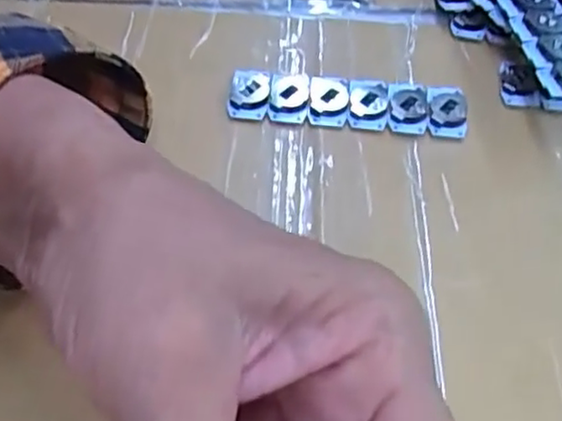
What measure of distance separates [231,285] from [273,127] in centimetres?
17.0

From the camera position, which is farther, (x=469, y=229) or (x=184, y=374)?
(x=469, y=229)

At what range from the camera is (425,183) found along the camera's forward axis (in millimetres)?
285

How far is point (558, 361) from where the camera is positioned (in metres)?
0.238

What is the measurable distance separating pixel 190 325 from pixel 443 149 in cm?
19.9

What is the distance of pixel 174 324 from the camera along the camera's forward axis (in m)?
0.122

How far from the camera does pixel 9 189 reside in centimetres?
18.1

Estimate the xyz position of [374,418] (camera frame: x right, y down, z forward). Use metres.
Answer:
(0.019, 0.043, 0.138)

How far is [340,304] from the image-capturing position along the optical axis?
141 millimetres

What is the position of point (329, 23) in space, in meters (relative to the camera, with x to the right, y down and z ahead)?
(0.025, -0.096, 0.340)

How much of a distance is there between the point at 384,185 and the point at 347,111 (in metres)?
0.040

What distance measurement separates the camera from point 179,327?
12.3cm

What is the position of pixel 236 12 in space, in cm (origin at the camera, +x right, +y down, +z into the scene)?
(-2.3, -10.3, 34.6)

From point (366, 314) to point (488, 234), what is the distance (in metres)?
0.143

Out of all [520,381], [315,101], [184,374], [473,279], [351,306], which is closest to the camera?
[184,374]

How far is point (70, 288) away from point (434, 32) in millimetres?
263

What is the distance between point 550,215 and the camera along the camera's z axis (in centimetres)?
27.4

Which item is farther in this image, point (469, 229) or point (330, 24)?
point (330, 24)

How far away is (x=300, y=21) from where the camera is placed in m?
0.344

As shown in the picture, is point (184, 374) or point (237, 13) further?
point (237, 13)

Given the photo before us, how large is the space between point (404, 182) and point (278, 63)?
0.304 feet

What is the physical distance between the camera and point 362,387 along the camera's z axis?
137 millimetres

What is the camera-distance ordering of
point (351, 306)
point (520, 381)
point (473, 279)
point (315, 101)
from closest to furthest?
1. point (351, 306)
2. point (520, 381)
3. point (473, 279)
4. point (315, 101)
